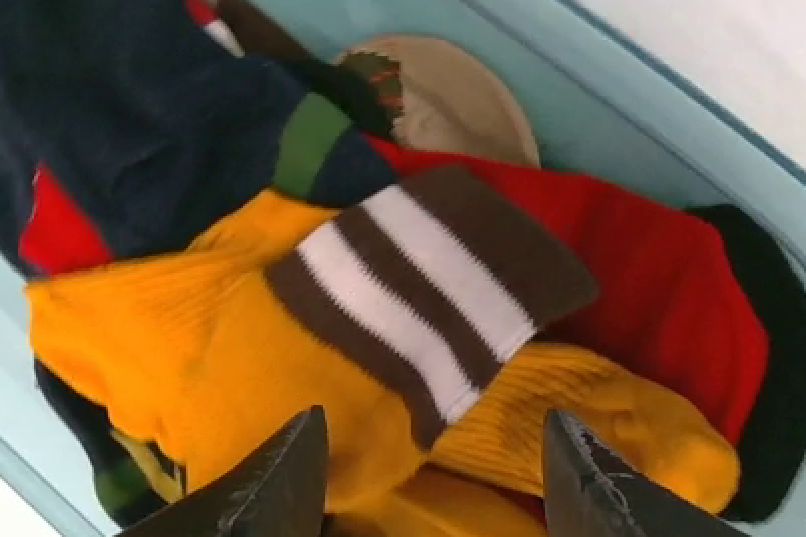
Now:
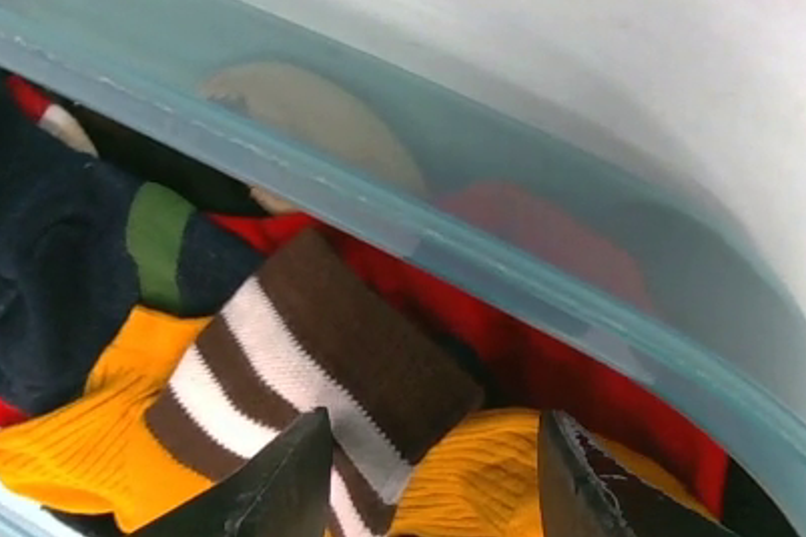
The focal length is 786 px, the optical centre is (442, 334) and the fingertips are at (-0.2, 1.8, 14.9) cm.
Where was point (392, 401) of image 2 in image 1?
[528, 279]
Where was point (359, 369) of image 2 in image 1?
[503, 254]
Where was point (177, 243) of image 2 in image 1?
[329, 145]
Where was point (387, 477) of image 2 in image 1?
[508, 335]
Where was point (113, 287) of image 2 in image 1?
[246, 170]
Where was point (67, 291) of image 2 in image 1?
[206, 159]
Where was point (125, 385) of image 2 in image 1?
[234, 252]
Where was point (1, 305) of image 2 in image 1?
[145, 152]
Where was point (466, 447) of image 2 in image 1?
[523, 375]
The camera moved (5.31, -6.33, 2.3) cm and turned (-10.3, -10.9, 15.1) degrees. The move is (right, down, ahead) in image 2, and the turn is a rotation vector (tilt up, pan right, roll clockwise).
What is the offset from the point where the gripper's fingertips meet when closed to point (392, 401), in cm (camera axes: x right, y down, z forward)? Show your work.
Match in image 1: (528, 279)
Lens distortion: small
Corrected for the turn = (528, 279) rotated by (10.3, 10.9, -15.1) degrees = (650, 87)
Shift in y = 87 - 401 = -314 px
Pixels from centre = 87 - 334 = -247 px
Depth = (focal length * move down - pixels from centre * move ahead) / shift = (786 * (-6.33) - (-247) * 2.3) / (-314) = (-4975.38 - (-568.1)) / (-314) = -4407.28 / (-314) = 14.0 cm
Right of the camera = (x - centre x) * depth / focal length = (392 - 442) * 14.0 / 786 = -0.9 cm
Down from the camera = (y - centre y) * depth / focal length = (401 - 334) * 14.0 / 786 = 1.2 cm
From the fingertips = (right, down, depth) - fingertips = (-0.9, 1.2, 14.0) - (-0.2, 1.8, 14.9) = (-0.7, -0.6, -0.9) cm
If I closed now, would that point be between the fingertips? maybe
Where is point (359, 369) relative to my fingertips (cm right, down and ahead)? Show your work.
Match in image 1: (503, 254)
Lens distortion: small
Corrected for the turn = (503, 254) rotated by (10.3, 10.9, -15.1) degrees = (617, 68)
Shift in y = 68 - 369 = -301 px
Pixels from centre = 68 - 334 = -266 px
Depth = (focal length * move down - pixels from centre * move ahead) / shift = (786 * (-6.33) - (-266) * 2.3) / (-301) = (-4975.38 - (-611.8)) / (-301) = -4363.58 / (-301) = 14.5 cm
Right of the camera = (x - centre x) * depth / focal length = (359 - 442) * 14.5 / 786 = -1.5 cm
Down from the camera = (y - centre y) * depth / focal length = (369 - 334) * 14.5 / 786 = 0.6 cm
From the fingertips = (right, down, depth) - fingertips = (-1.5, 0.6, 14.5) - (-0.2, 1.8, 14.9) = (-1.3, -1.2, -0.4) cm
If I closed now, would that point be between the fingertips? maybe
